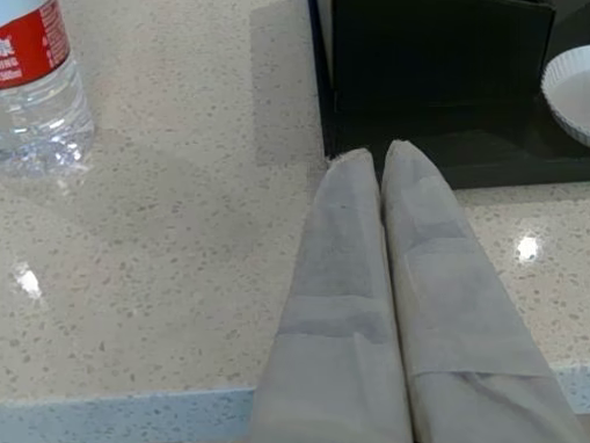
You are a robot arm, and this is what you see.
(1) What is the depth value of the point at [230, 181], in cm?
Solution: roughly 40.7 centimetres
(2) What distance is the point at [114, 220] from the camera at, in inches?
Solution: roughly 15.3 inches
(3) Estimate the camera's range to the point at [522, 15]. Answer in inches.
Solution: roughly 15.6 inches
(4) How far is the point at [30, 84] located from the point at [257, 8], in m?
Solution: roughly 0.217 metres
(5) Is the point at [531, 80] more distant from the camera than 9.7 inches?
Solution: yes
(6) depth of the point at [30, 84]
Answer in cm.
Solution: roughly 37.3 centimetres
